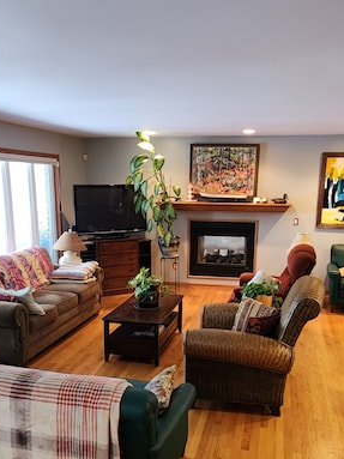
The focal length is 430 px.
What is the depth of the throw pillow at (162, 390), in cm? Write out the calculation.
Edges: (144, 389), (176, 366)
Actual size ≈ 20.4 cm
Apparent size = √((176 - 144)² + (389 - 366)²) = 39 px
Distance from the camera = focal length × actual size / apparent size = 430 × 20.4 / 39 = 224.9 cm
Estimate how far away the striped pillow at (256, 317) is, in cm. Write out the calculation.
Edges: (235, 313), (278, 323)
Actual size ≈ 33.1 cm
Apparent size = √((278 - 235)² + (323 - 313)²) = 44 px
Distance from the camera = focal length × actual size / apparent size = 430 × 33.1 / 44 = 323.5 cm
